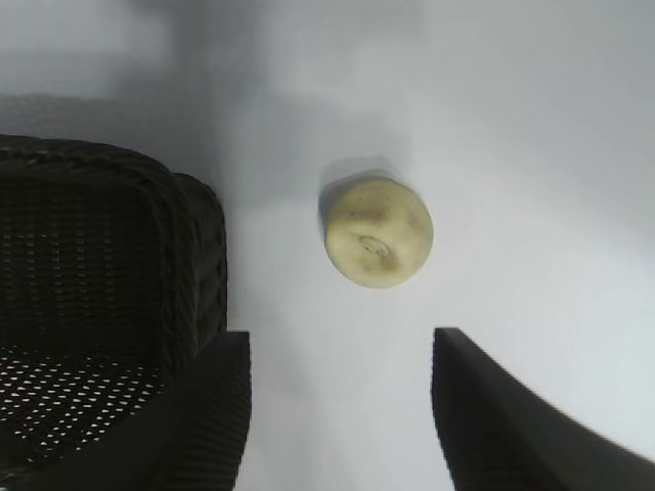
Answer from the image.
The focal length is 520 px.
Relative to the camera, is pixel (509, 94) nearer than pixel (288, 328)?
Yes
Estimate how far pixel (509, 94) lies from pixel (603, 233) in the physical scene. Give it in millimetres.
Around 93 mm
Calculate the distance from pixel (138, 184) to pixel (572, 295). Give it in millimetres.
Around 239 mm
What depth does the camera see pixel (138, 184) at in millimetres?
Around 233 mm
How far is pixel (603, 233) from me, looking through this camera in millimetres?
Around 292 mm
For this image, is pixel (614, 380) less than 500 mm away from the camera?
Yes
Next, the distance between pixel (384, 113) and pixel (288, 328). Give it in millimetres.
Around 149 mm
